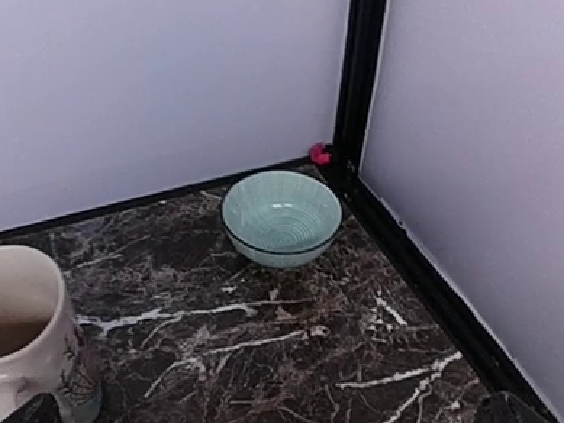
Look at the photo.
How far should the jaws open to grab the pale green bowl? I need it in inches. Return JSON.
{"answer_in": 4.3}

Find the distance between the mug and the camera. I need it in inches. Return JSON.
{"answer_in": 12.0}

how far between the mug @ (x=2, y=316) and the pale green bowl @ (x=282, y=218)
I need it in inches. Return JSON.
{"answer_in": 10.8}

